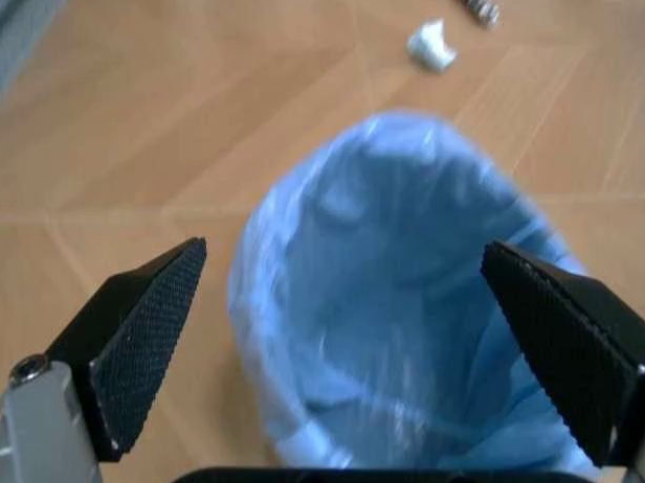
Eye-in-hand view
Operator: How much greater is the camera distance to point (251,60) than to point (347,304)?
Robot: Close to 36.1cm.
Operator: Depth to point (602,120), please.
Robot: The camera is 72.1cm from point (602,120).
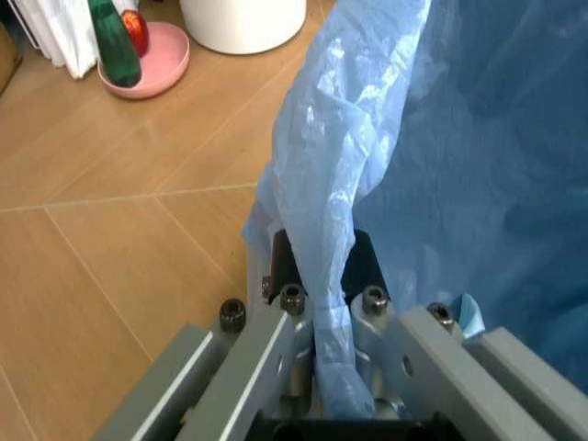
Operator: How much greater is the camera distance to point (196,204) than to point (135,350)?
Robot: Close to 11.3cm.
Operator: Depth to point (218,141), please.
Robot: The camera is 60.6cm from point (218,141).
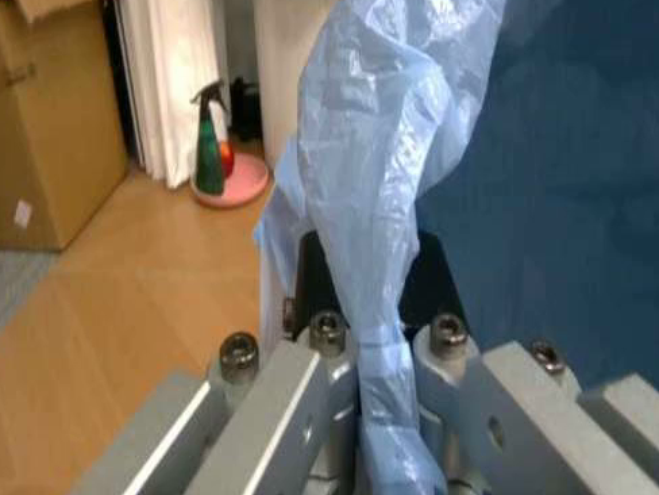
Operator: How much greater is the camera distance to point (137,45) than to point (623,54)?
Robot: Close to 90.3cm.
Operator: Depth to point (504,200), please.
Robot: The camera is 21.8cm from point (504,200).
